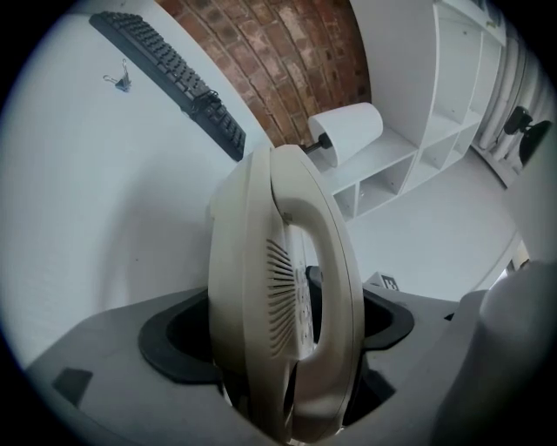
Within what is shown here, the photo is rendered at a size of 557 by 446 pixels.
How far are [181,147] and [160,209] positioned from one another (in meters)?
0.103

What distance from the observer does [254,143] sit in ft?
1.224

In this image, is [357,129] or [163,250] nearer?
[163,250]

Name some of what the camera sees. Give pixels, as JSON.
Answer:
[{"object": "telephone", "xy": [287, 287]}]

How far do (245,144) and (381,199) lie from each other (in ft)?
2.046

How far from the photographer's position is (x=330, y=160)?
382 millimetres

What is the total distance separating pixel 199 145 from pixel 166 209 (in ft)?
0.451

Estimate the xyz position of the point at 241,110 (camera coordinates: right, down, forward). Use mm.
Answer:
(-114, -325, 301)

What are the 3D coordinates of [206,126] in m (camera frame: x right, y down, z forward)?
(-0.139, -0.181, 0.194)

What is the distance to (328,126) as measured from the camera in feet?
0.856

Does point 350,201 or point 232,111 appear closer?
point 232,111

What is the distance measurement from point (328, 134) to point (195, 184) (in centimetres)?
29.3

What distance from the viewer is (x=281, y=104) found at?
0.371 meters

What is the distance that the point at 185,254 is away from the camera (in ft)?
0.361

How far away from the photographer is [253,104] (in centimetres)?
35.4

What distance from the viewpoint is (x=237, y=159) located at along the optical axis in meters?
0.269

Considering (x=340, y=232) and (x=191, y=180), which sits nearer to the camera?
(x=340, y=232)

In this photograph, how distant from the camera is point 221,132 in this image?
0.707 feet
